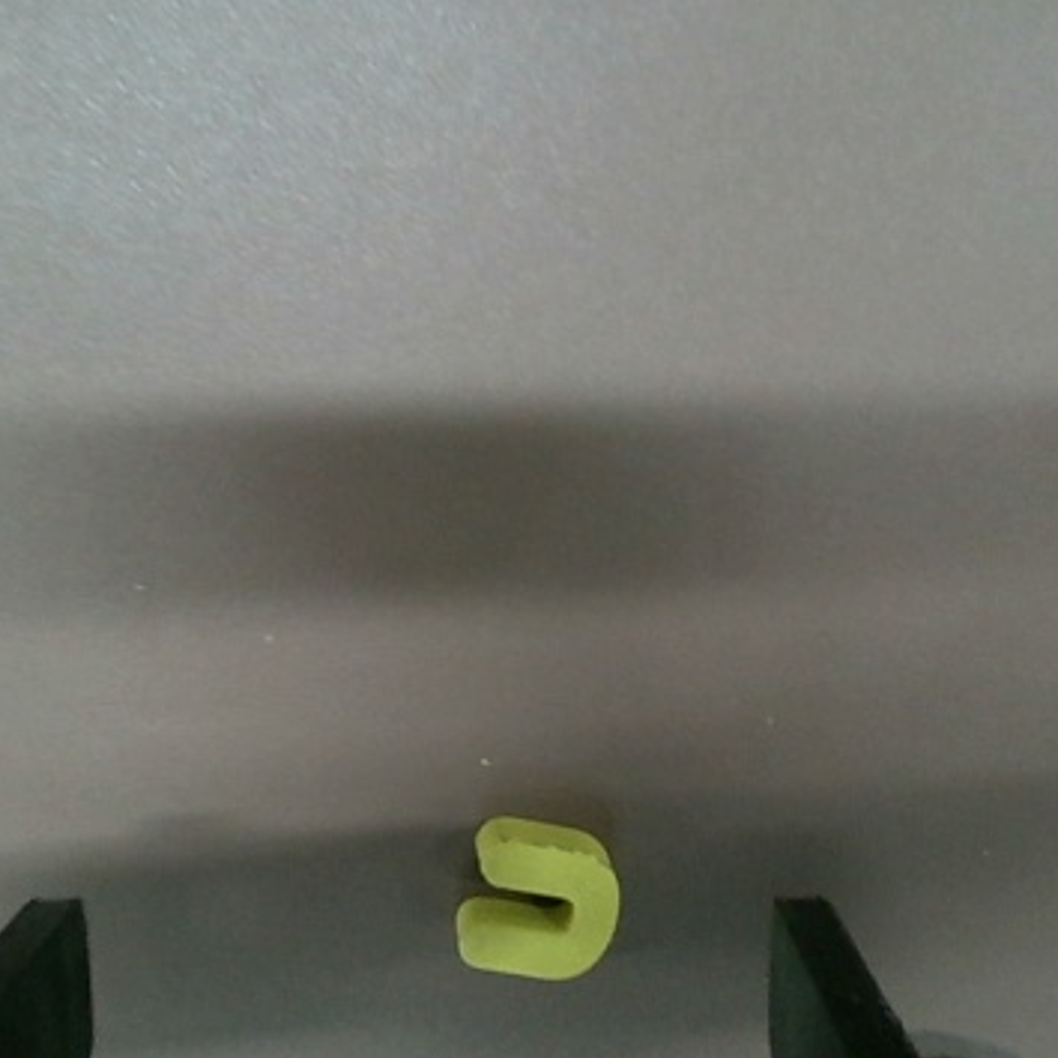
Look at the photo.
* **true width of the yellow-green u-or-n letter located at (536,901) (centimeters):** 2
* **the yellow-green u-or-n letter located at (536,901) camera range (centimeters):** 19
